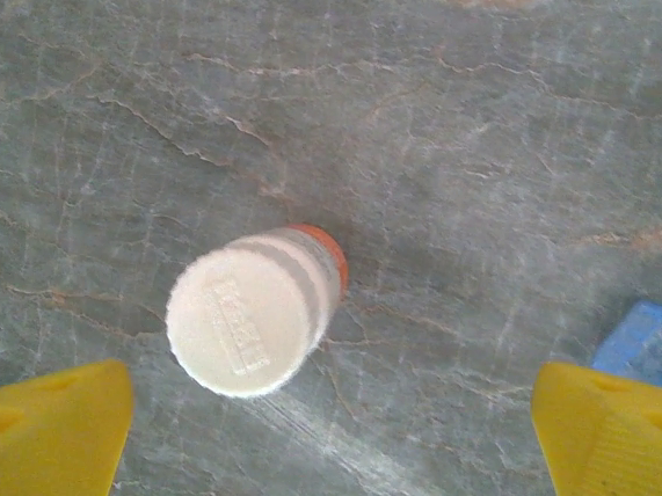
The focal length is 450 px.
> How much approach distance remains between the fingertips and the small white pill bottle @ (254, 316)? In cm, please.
2.8
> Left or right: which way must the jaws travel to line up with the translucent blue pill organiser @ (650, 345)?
right
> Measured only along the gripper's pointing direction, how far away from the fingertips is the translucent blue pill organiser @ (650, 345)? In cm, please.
6.2
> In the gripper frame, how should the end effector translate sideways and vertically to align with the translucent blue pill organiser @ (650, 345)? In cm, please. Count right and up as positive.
(12.1, -4.7)
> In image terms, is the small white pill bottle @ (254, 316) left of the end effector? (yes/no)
yes
